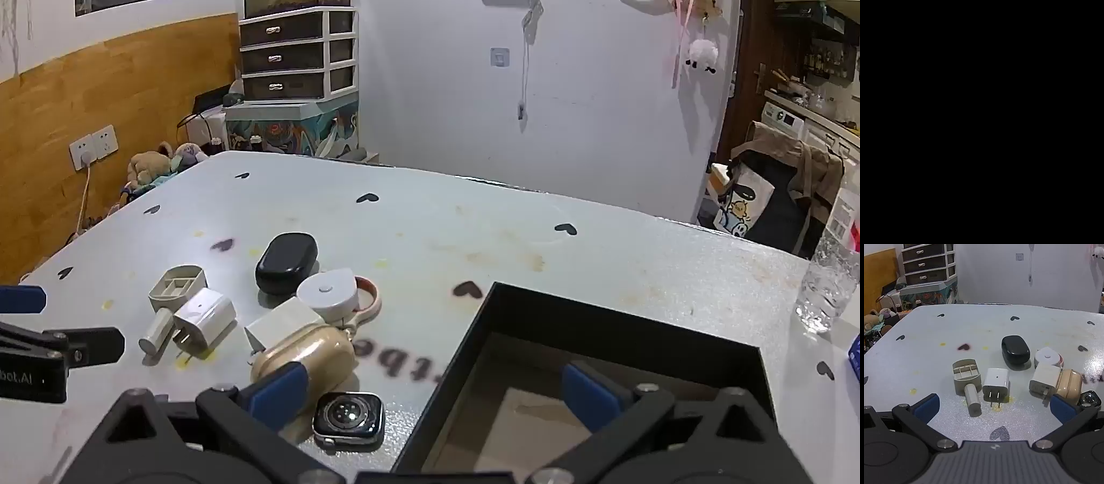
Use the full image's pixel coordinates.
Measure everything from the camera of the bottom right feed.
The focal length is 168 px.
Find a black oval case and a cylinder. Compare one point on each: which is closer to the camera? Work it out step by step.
Black oval case: pixel (1015, 349), depth ≈ 32.7 cm
Cylinder: pixel (972, 400), depth ≈ 24.6 cm
Depths: 24.6 < 32.7
Answer: cylinder
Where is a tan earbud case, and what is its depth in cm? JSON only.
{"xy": [1069, 386], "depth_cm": 23.2}
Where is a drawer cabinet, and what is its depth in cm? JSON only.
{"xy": [927, 261], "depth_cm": 88.8}
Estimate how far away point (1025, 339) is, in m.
0.41
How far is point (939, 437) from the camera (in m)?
0.06
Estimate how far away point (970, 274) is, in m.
1.14
